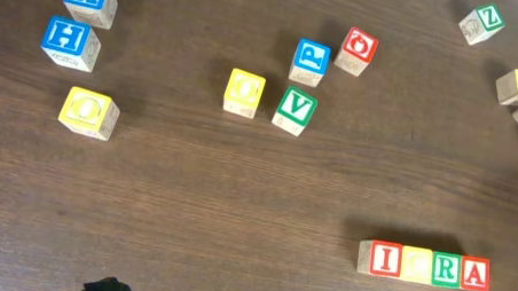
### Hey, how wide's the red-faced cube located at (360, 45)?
3.1 cm, roughly.

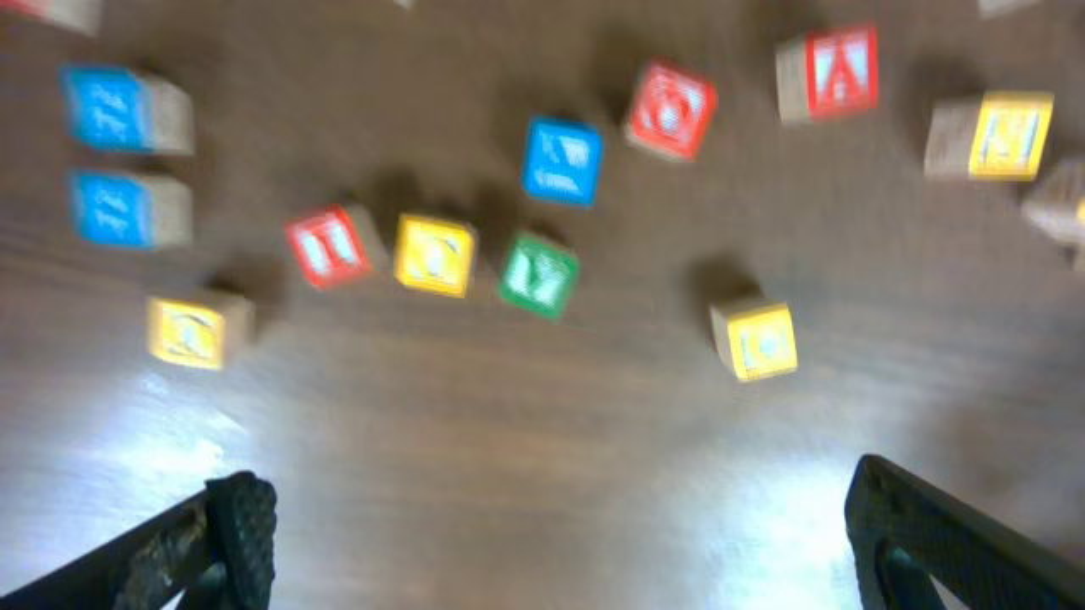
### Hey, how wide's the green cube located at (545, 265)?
3.1 cm, roughly.

